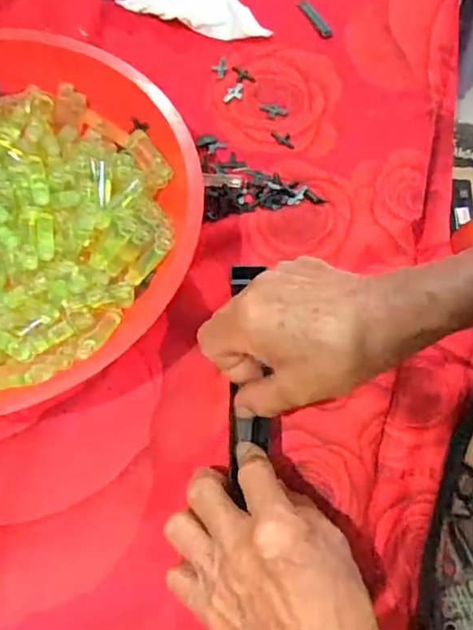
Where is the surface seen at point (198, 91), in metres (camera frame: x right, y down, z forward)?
(-0.026, -0.173, 0.477)

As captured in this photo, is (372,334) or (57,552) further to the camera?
(57,552)

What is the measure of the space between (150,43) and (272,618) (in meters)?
0.441

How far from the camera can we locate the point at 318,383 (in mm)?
291

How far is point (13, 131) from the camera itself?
411 millimetres

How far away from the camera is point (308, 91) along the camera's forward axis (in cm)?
46.6

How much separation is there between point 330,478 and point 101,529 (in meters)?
0.132

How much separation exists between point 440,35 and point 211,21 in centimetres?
21.8

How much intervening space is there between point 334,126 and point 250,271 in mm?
154

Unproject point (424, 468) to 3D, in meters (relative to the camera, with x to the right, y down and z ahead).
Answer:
(0.120, 0.098, 0.358)

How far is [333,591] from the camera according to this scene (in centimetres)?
25.7

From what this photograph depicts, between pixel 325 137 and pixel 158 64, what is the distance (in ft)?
0.500

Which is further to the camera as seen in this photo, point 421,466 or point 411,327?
point 421,466

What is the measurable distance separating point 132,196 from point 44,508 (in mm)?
192

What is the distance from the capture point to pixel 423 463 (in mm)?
360

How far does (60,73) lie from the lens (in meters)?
0.406

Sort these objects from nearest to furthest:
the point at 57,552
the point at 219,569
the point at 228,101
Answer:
the point at 219,569
the point at 57,552
the point at 228,101

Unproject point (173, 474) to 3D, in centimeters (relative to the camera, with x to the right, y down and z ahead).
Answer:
(-3.5, 9.4, 34.5)

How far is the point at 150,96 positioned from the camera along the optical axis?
38.3cm

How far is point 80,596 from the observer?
0.315 m

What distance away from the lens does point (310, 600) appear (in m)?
0.255

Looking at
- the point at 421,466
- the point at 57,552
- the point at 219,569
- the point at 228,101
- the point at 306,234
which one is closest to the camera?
the point at 219,569

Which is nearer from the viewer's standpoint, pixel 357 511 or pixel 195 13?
pixel 357 511
